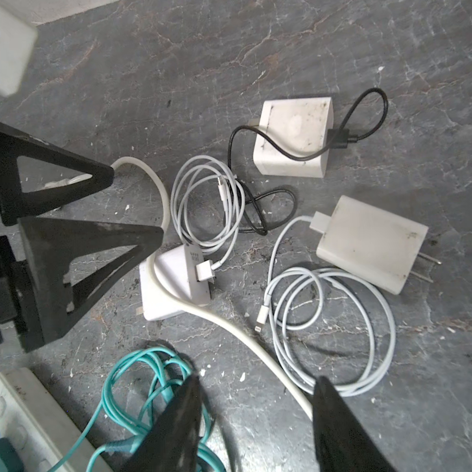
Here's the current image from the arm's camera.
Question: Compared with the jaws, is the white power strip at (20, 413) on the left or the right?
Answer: Should be left.

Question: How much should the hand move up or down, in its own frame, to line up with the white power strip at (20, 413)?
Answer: You'd move 16 cm down.

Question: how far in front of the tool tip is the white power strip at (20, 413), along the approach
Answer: The white power strip at (20, 413): 9 cm.

